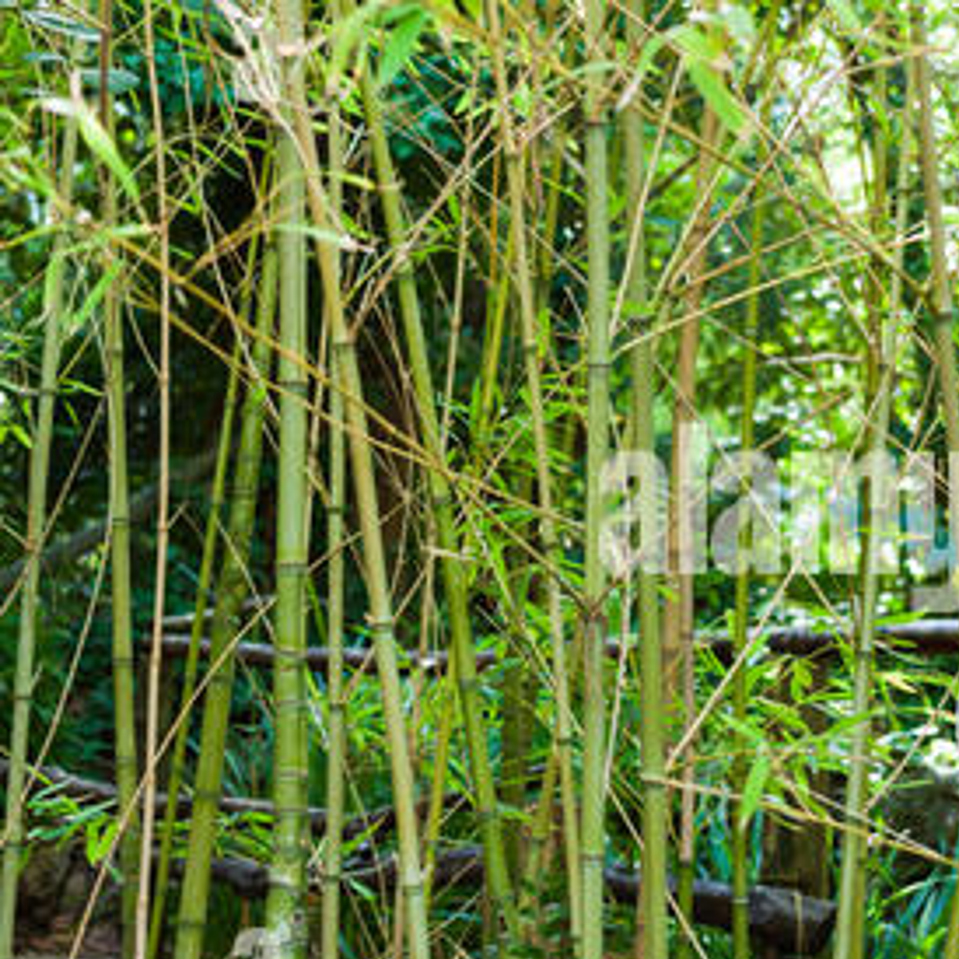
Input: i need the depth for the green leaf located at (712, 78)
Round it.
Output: 102 in
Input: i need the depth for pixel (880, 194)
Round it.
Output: 149 in
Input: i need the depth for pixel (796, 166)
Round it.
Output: 124 in
